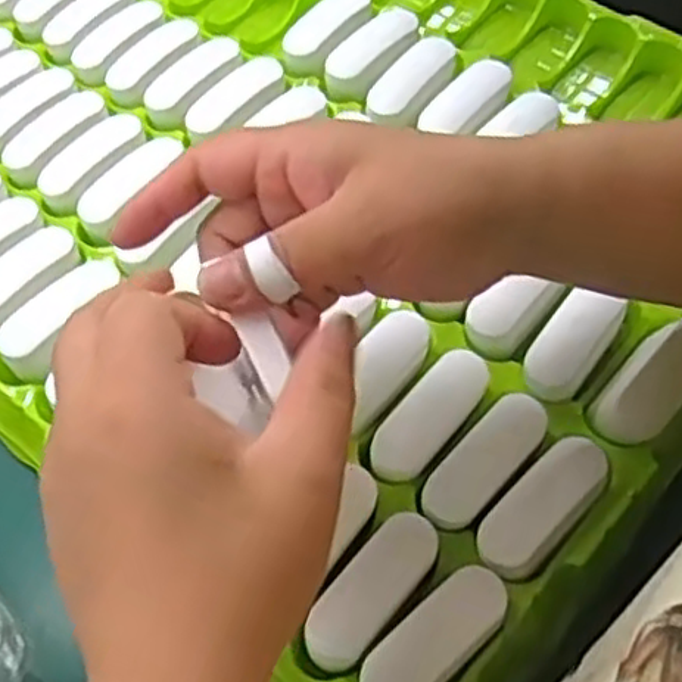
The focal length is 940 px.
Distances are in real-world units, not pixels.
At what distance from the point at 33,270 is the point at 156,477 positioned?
0.22m

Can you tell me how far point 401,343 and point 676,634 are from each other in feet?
0.58

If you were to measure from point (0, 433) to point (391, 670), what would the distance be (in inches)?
8.15

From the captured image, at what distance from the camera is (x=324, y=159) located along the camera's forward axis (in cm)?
31.6

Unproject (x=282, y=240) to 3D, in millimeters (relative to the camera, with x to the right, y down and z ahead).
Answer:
(-19, -33, 304)

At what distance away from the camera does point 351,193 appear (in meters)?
0.30

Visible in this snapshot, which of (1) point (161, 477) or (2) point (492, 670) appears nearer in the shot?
(1) point (161, 477)

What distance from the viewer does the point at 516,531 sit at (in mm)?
388

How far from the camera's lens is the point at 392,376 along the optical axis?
428mm

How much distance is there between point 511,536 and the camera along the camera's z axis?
1.269 ft

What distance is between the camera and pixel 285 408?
0.28 m

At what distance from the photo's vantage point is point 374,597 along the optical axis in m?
0.38

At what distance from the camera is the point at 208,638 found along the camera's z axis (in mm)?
256

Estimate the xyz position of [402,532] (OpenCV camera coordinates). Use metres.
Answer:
(0.024, 0.075, 0.384)

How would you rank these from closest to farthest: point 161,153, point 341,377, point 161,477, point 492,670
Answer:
point 161,477 → point 341,377 → point 492,670 → point 161,153

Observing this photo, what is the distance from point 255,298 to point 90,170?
209mm

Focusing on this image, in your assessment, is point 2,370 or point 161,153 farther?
point 161,153

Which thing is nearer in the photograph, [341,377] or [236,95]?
[341,377]

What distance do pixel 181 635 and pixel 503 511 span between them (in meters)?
0.17

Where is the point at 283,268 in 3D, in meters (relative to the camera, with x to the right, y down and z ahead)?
(-0.019, -0.024, 0.305)

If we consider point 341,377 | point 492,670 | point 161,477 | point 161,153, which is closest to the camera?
point 161,477

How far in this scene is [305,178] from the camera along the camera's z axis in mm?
319

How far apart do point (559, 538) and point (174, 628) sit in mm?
184
